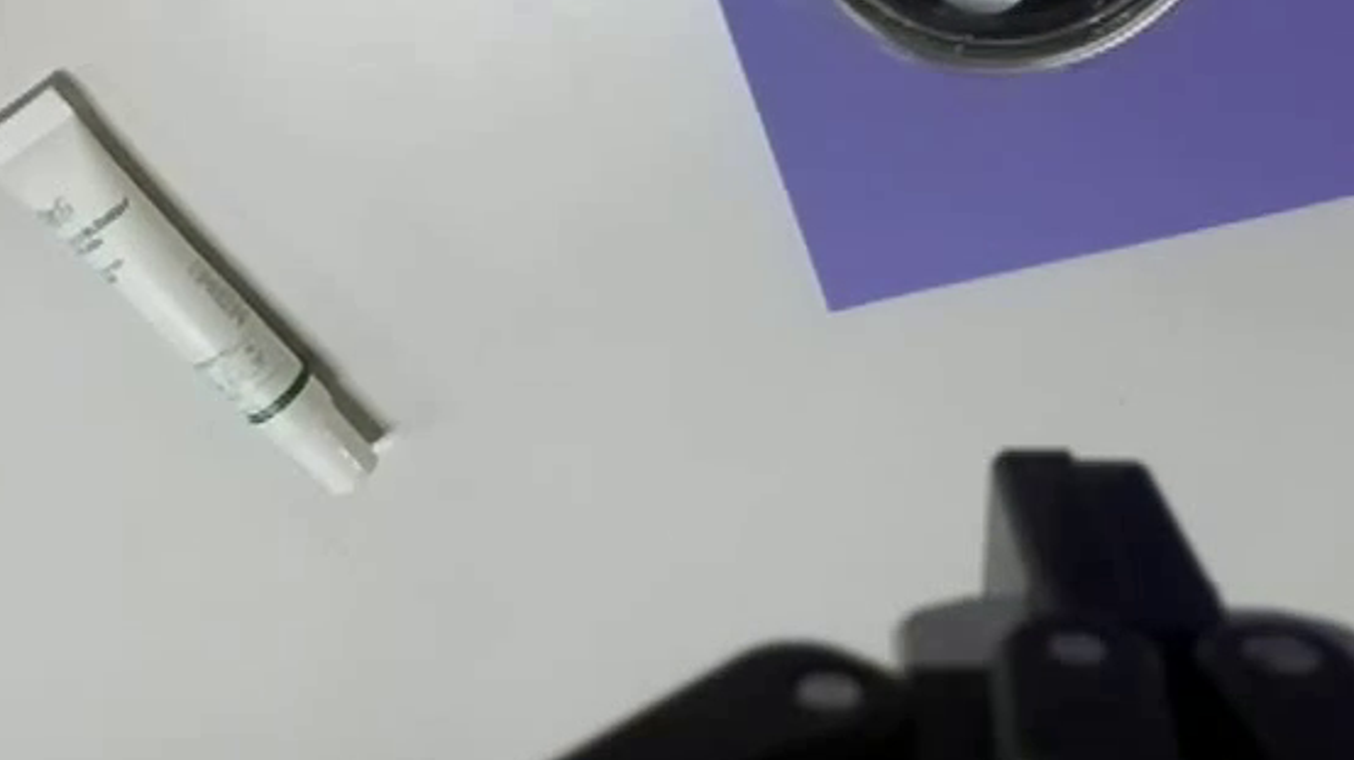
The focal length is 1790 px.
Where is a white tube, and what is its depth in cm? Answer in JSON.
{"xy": [47, 155], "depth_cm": 48.2}
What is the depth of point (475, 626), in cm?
59.8
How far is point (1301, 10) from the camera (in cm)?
44.8
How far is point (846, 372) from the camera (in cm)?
52.6
